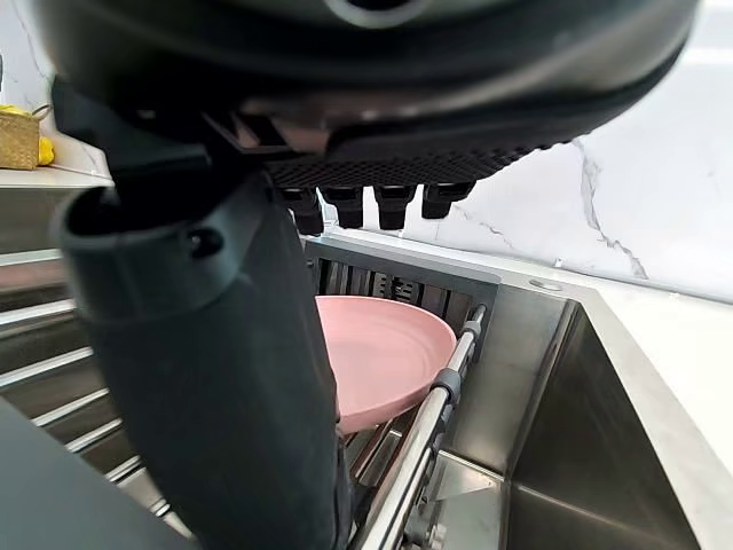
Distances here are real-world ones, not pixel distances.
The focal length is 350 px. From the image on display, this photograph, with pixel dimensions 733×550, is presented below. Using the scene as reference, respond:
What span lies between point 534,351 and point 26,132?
104.7 cm

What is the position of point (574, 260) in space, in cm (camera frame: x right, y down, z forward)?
(25.1, -2.4, 43.7)

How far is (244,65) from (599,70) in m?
0.044

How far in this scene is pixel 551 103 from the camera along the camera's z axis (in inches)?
1.86

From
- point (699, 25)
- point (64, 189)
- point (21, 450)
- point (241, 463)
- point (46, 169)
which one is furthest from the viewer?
point (46, 169)

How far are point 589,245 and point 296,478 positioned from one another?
0.464 m

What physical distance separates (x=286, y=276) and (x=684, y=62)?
51.3cm

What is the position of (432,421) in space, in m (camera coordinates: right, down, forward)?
(0.024, 0.059, 0.147)

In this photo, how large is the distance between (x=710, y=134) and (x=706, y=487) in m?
0.421

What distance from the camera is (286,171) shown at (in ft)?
0.212

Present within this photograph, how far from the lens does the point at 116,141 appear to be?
0.158 feet

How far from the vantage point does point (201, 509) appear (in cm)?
6.4

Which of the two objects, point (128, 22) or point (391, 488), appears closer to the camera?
point (128, 22)

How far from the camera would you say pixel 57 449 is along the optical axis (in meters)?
0.099

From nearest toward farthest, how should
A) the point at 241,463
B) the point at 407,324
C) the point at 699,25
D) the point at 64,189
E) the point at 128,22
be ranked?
1. the point at 128,22
2. the point at 241,463
3. the point at 407,324
4. the point at 699,25
5. the point at 64,189

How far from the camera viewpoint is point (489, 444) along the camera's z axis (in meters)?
0.360

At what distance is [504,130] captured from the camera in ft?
0.171

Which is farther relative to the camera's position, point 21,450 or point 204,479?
point 21,450

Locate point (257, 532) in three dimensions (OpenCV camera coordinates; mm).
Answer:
(-23, 49, 67)

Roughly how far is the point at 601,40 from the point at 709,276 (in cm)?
49.6

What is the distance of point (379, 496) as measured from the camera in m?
0.109

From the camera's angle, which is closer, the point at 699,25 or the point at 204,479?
the point at 204,479

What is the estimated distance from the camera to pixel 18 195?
0.508 metres
